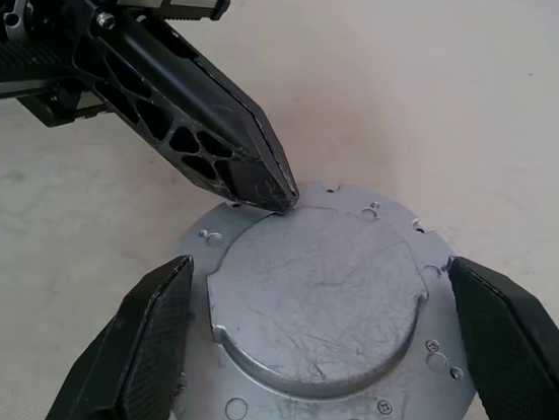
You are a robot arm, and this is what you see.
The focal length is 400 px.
Q: What depth would a depth sensor at the camera report for the surface at x=281, y=232, in centimeters? Roughly is fine.
A: 11 cm.
Q: How far into the scene is the surface at x=451, y=404, counting from the camera, in centimeters? Roughly is fine.
A: 9 cm.
Q: How far into the scene is the surface at x=394, y=342, counting from the camera, in centimeters? Roughly is fine.
A: 9 cm.
